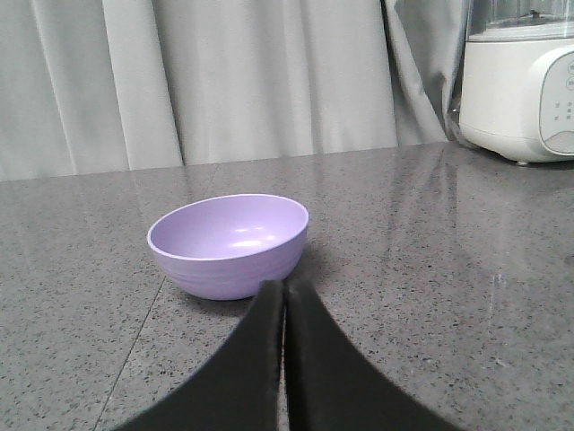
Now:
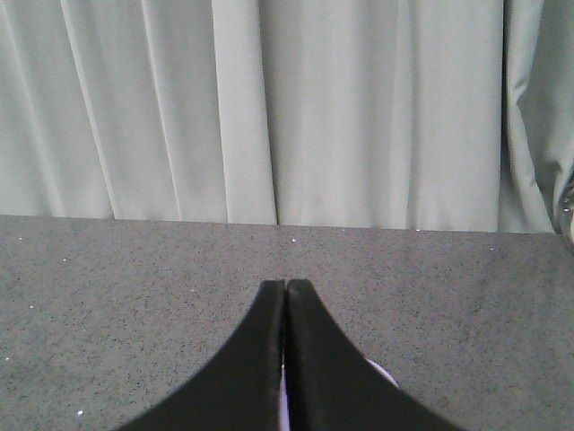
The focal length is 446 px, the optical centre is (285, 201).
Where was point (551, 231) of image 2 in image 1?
[444, 138]
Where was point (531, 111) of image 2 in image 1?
[410, 24]
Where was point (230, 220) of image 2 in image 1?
[131, 167]
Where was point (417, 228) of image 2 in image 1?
[324, 152]
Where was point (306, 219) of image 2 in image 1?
[213, 157]
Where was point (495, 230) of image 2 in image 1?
[396, 146]
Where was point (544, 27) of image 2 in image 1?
out of view
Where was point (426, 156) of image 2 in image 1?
[323, 78]
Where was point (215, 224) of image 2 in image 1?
[116, 173]
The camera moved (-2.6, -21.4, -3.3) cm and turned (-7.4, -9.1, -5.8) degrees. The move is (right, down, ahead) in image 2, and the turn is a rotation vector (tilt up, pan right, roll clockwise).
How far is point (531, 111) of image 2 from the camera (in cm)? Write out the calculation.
Match in image 1: (410, 24)
Lens distortion: small
With the camera's turn undone = (410, 24) rotated by (7.4, 9.1, 5.8) degrees = (525, -42)
Parallax in y = -42 - 111 = -153 px
Pixels from centre = -42 - 201 = -243 px
Depth = (focal length * move down - pixels from centre * move ahead) / parallax = (446 * (-21.4) - (-243) * (-3.3)) / (-153) = (-9544.4 - 801.9) / (-153) = -10346.3 / (-153) = 67.6 cm
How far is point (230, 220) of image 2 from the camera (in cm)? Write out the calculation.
Match in image 1: (131, 167)
Lens distortion: small
With the camera's turn undone = (131, 167) rotated by (7.4, 9.1, 5.8) degrees = (211, 99)
Parallax in y = 99 - 220 = -121 px
Pixels from centre = 99 - 201 = -102 px
Depth = (focal length * move down - pixels from centre * move ahead) / parallax = (446 * (-21.4) - (-102) * (-3.3)) / (-121) = (-9544.4 - 336.6) / (-121) = -9881 / (-121) = 81.7 cm
